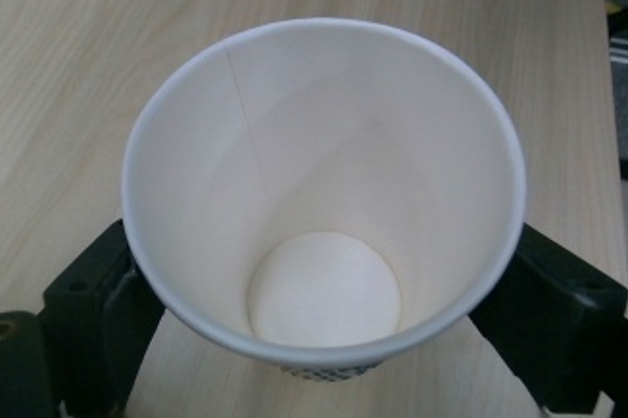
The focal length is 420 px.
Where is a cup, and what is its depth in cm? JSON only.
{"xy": [325, 163], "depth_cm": 11.9}
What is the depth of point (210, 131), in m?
0.09
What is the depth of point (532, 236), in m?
0.08
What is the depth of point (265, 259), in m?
0.15
